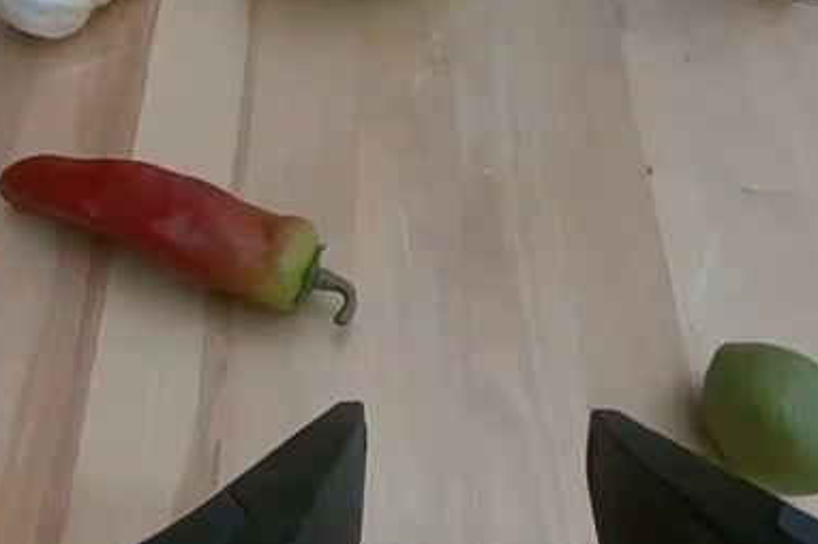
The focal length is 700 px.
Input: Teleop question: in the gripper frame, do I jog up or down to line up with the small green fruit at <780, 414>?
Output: It's down.
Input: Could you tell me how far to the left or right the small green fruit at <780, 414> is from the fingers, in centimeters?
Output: It comes to 11.5cm right.
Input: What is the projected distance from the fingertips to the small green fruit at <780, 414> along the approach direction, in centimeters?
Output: 12.0cm in the pointing direction.
